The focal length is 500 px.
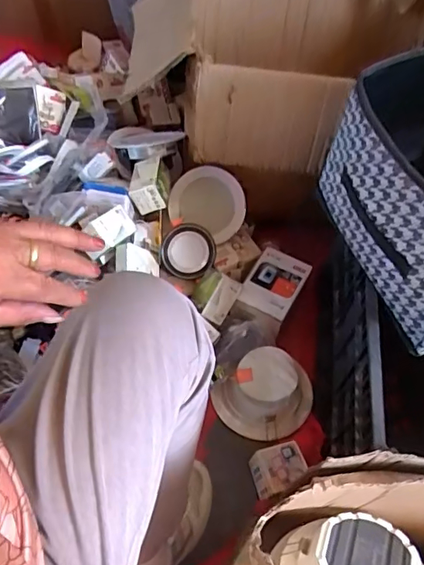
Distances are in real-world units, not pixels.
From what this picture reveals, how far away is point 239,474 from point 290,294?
12.47 inches

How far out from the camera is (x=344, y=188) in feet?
2.206

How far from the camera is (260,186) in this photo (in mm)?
895

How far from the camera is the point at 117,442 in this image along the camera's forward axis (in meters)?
0.383

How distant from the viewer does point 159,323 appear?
17.39 inches

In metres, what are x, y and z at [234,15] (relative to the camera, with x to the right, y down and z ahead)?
(0.040, -0.508, 1.036)

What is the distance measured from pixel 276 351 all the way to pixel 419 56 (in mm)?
433

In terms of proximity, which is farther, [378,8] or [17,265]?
[378,8]

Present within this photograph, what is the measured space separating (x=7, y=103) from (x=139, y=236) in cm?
41.3

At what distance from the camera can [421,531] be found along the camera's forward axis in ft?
1.985

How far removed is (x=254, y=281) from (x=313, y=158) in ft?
0.739

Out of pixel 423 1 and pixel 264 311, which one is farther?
pixel 423 1

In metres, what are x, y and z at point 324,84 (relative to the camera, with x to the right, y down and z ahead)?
(0.154, -0.270, 0.741)

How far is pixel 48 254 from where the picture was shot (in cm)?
36.1

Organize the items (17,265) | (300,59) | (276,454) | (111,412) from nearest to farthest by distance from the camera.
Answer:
(17,265), (111,412), (276,454), (300,59)

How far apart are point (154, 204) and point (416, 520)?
60.4 centimetres

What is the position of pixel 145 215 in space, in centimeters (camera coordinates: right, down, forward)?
(-11.4, -11.2, 87.0)

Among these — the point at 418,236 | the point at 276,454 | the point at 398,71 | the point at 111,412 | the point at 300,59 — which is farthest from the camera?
the point at 300,59

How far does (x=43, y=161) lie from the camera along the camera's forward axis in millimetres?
924

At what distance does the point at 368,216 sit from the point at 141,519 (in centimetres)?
42.4

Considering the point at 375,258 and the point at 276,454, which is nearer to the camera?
the point at 375,258

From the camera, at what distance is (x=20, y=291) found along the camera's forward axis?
0.342 m

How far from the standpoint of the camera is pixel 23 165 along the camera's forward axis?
3.036ft
